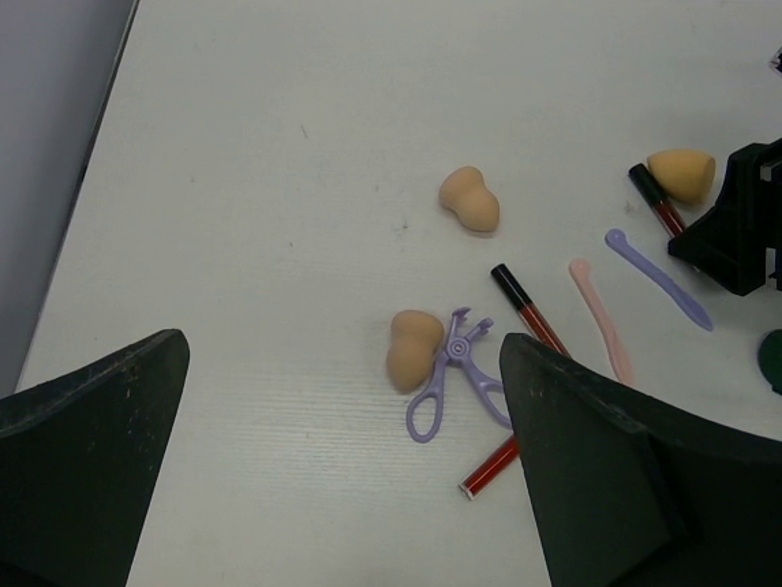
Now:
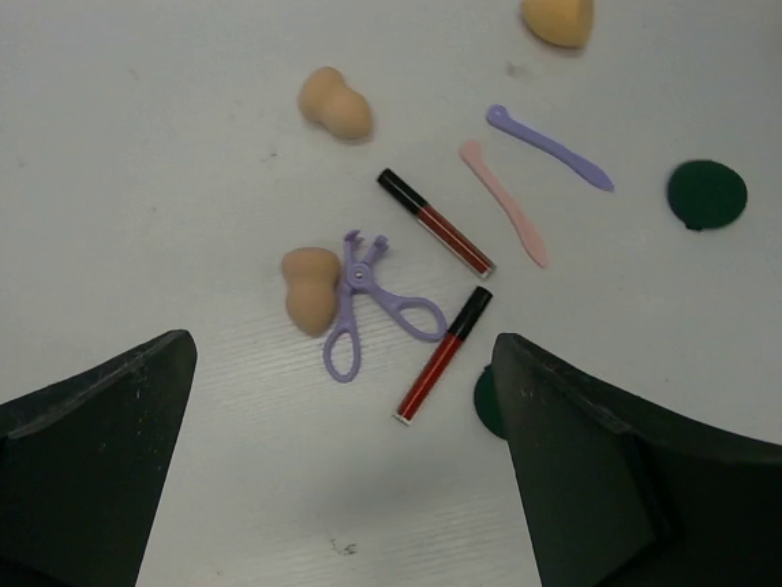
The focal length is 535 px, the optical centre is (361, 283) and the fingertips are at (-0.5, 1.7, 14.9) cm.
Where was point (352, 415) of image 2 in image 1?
[420, 475]
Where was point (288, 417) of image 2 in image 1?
[361, 459]
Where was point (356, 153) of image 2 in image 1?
[478, 244]
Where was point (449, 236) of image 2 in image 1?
[547, 336]
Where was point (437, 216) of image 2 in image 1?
[539, 316]
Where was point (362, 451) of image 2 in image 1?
[422, 511]
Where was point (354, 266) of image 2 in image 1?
[455, 340]
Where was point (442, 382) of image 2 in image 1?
[511, 469]
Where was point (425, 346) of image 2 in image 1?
[502, 430]
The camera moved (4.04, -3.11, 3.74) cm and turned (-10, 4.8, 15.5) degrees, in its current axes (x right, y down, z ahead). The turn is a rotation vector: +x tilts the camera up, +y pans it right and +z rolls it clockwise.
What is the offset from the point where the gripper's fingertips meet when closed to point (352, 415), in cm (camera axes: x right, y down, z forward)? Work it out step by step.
Same point in image 1: (420, 475)
Lens distortion: small
Corrected for the turn = (420, 475) rotated by (10, -4.8, -15.5) degrees = (408, 359)
Shift in x = 408 - 352 = 56 px
Pixels from centre = 408 - 361 = 47 px
Depth = (focal length * move right - pixels from centre * move ahead) / shift = (535 * 4.04 - 47 * 3.74) / 56 = (2161.4 - 175.78) / 56 = 1985.62 / 56 = 35.5 cm
Right of the camera = (x - centre x) * depth / focal length = (352 - 361) * 35.5 / 535 = -0.6 cm
Down from the camera = (y - centre y) * depth / focal length = (415 - 283) * 35.5 / 535 = 8.8 cm
From the fingertips = (right, down, depth) - fingertips = (-0.6, 8.8, 35.5) - (-0.5, 1.7, 14.9) = (-0.1, 7.1, 20.6) cm
Between the fingers? no
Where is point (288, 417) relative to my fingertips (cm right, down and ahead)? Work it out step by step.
Same point in image 1: (361, 459)
Lens distortion: small
Corrected for the turn = (361, 459) rotated by (10, -4.8, -15.5) degrees = (350, 361)
Shift in x = 350 - 288 = 62 px
Pixels from centre = 350 - 361 = -11 px
Depth = (focal length * move right - pixels from centre * move ahead) / shift = (535 * 4.04 - (-11) * 3.74) / 62 = (2161.4 - (-41.14)) / 62 = 2202.54 / 62 = 35.5 cm
Right of the camera = (x - centre x) * depth / focal length = (288 - 361) * 35.5 / 535 = -4.8 cm
Down from the camera = (y - centre y) * depth / focal length = (417 - 283) * 35.5 / 535 = 8.9 cm
From the fingertips = (right, down, depth) - fingertips = (-4.8, 8.9, 35.5) - (-0.5, 1.7, 14.9) = (-4.3, 7.2, 20.6) cm
Between the fingers? no
